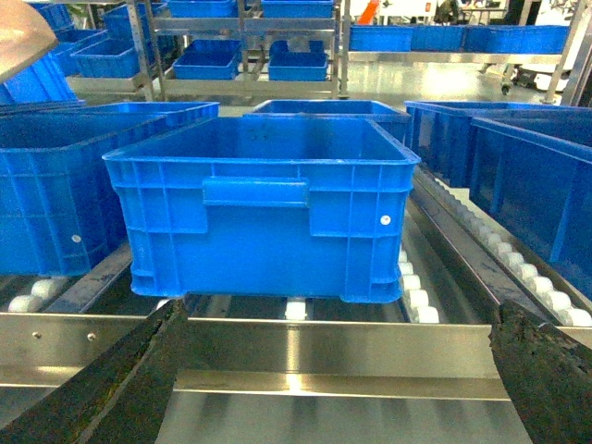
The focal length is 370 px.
Checking: how far is the spot at pixel (432, 161) from the spot at pixel (58, 288) (inches)? Format: JSON
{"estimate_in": 35.9}
Checking: how far is the spot at pixel (515, 188) from the spot at pixel (106, 140) (inches)? Format: JSON
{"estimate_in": 25.3}
Checking: how far is the spot at pixel (398, 154) from the spot at pixel (576, 102) (inches)? Format: JSON
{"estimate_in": 36.3}
Which is the more faraway one, the spot at pixel (106, 140) or the spot at pixel (252, 248)? Format: JSON
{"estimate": "spot at pixel (106, 140)"}
How much distance separates the camera from the spot at pixel (398, 154) (inches)? Format: JSON
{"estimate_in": 16.5}
Between the spot at pixel (515, 188) and the spot at pixel (432, 161), which is nearer the lens? Format: JSON
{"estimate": "spot at pixel (515, 188)"}
the depth at the spot at pixel (58, 288) (inches)? Format: JSON
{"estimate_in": 18.4}
Depth to the spot at pixel (576, 102), please. Answer in inches. Format: JSON
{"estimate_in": 40.0}
